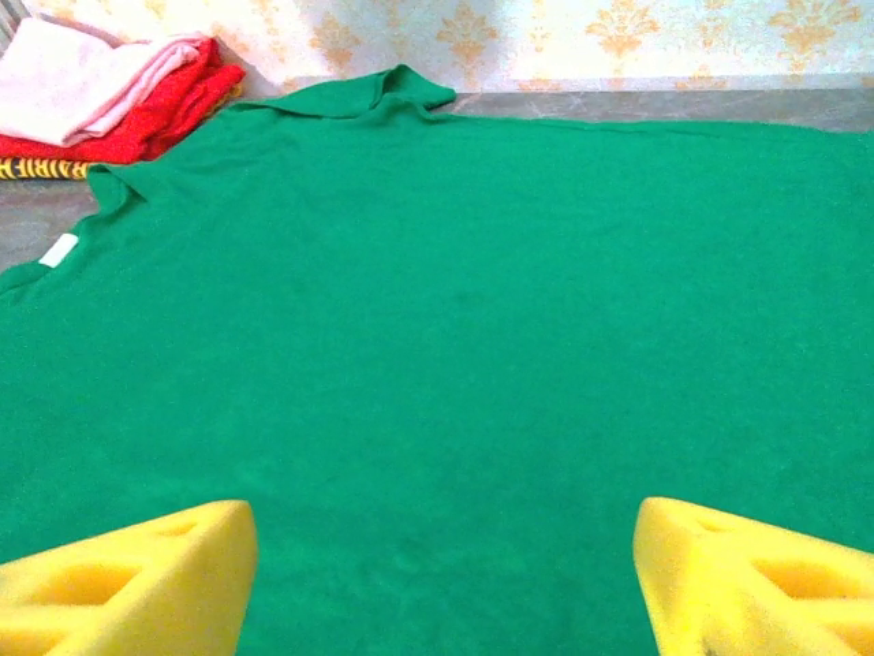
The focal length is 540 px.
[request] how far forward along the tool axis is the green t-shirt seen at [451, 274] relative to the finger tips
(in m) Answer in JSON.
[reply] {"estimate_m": 0.241}
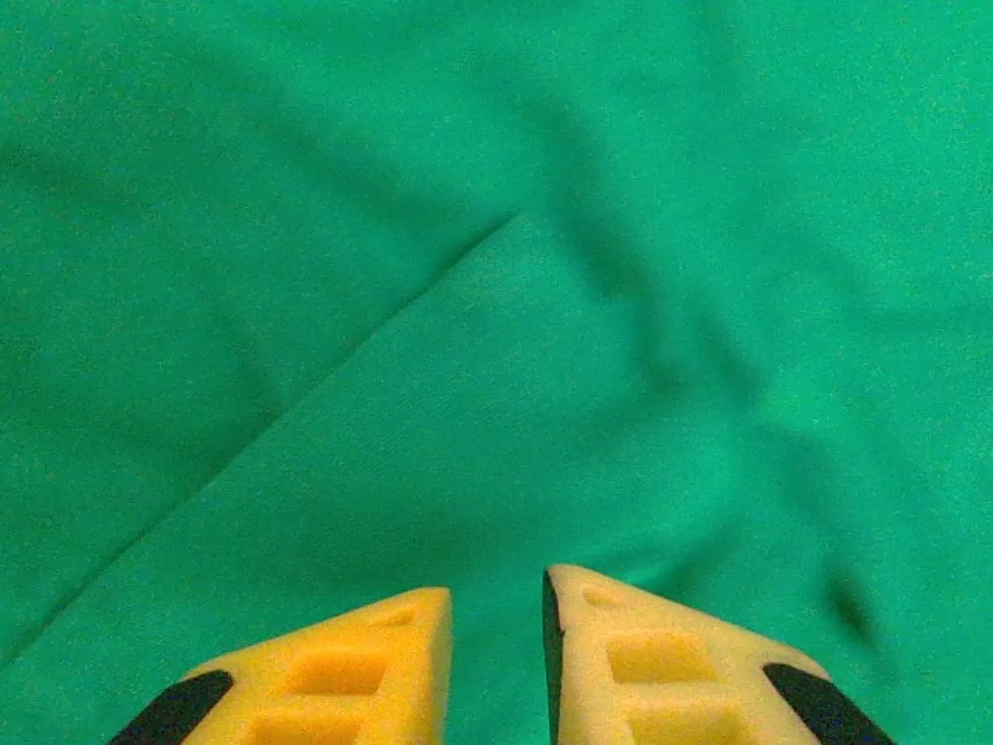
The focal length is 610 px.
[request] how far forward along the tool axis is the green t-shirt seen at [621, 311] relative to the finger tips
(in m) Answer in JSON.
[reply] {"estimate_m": 0.054}
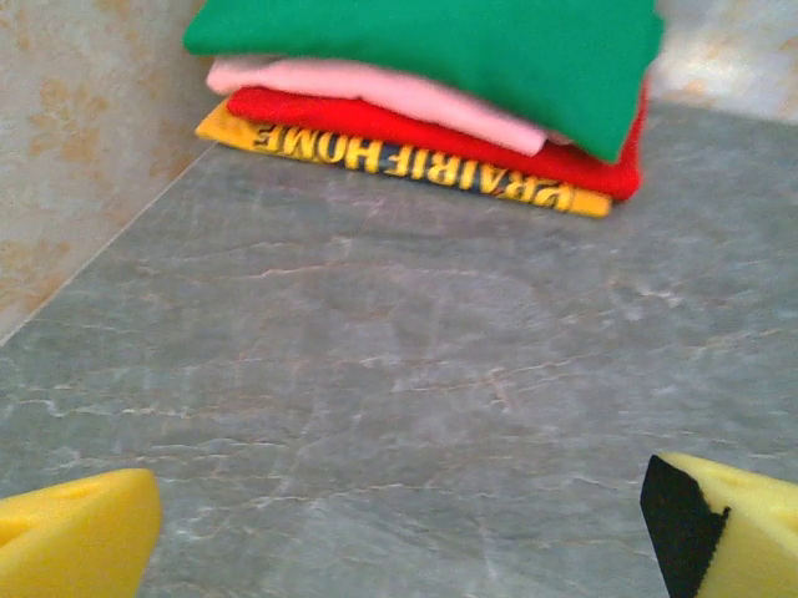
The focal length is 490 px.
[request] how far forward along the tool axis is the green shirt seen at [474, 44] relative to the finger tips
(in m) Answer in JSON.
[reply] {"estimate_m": 0.240}
